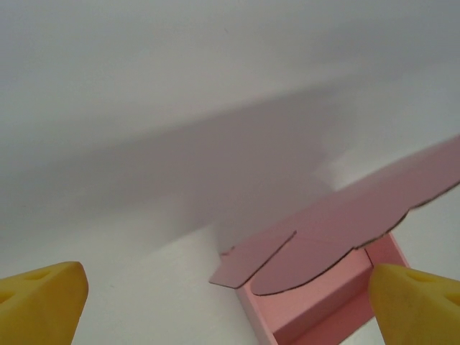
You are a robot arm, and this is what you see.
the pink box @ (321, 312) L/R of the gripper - Right
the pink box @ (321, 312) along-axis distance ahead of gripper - 11.5cm
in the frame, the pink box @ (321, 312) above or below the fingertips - Below
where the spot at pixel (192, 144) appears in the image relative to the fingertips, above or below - Above
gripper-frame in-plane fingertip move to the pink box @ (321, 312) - Right 8.7cm, down 16.7cm
